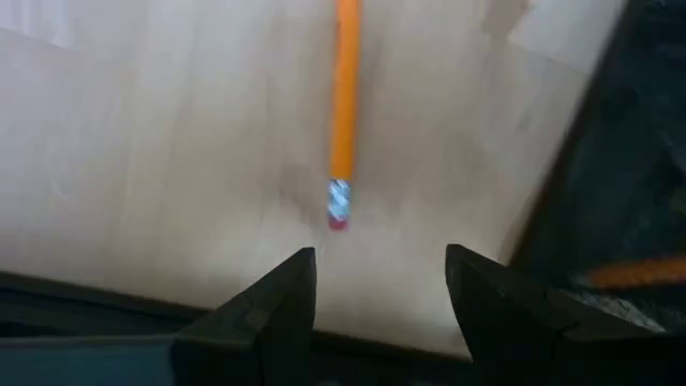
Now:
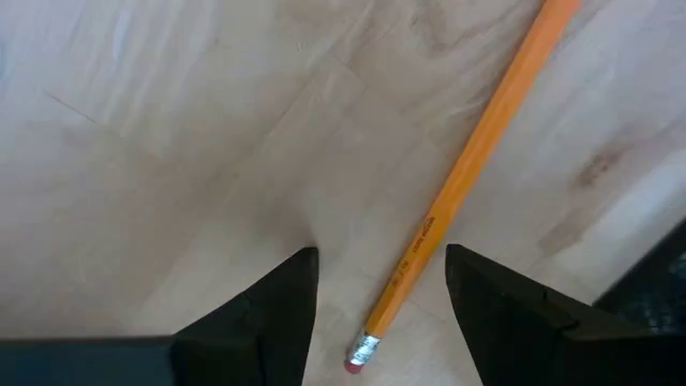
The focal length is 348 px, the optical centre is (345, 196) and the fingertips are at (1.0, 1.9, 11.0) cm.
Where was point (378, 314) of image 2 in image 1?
[337, 153]
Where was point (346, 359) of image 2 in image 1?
[327, 217]
